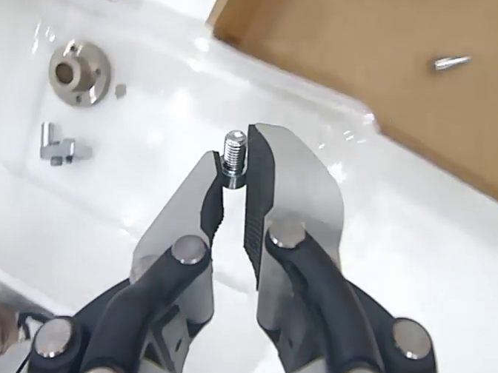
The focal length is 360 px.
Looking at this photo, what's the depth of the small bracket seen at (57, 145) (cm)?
31.9 centimetres

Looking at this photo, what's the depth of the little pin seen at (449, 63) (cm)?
24.9 centimetres

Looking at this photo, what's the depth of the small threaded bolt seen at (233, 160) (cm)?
12.5 centimetres

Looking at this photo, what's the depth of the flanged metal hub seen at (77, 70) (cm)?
29.2 centimetres

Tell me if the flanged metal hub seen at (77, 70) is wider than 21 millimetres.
yes

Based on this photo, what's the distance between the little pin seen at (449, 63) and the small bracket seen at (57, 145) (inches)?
12.9 inches

